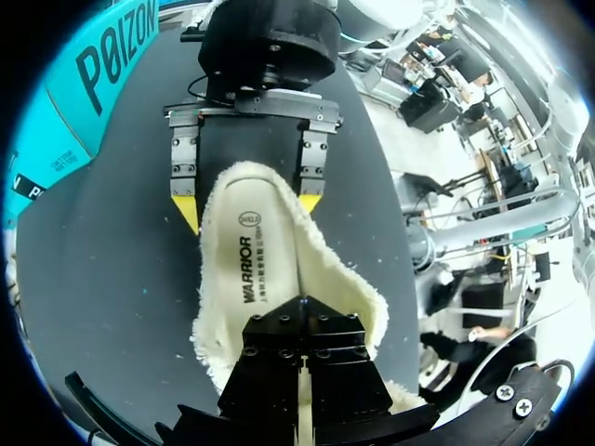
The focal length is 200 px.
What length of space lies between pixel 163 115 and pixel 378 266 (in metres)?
0.320

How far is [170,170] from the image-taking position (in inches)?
6.13

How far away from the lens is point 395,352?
21.2 centimetres

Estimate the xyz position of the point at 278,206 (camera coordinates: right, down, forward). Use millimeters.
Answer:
(-19, -17, 152)

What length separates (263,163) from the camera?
0.642ft

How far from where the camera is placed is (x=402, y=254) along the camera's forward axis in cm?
24.8

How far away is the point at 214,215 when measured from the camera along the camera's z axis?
0.135m

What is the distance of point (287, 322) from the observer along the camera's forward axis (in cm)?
8.0

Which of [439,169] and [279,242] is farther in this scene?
[439,169]

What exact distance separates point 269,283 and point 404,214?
37.70 inches

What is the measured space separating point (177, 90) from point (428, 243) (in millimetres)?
1062

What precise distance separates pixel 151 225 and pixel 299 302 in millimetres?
149

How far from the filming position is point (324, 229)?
0.207 m

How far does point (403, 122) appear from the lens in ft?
5.532

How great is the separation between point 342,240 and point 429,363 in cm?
176.0

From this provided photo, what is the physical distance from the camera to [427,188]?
84.0 centimetres

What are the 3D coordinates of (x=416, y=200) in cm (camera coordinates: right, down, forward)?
(61.5, -15.1, 93.7)

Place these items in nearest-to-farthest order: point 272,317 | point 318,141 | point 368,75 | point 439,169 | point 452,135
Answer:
point 272,317 < point 318,141 < point 368,75 < point 439,169 < point 452,135

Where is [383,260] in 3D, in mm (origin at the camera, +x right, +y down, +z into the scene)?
(101, 41, 231)

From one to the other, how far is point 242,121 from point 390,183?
224 mm

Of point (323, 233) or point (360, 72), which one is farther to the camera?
point (360, 72)

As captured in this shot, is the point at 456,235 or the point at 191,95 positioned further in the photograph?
the point at 456,235

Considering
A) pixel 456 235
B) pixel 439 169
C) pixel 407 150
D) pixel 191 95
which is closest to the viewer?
pixel 191 95
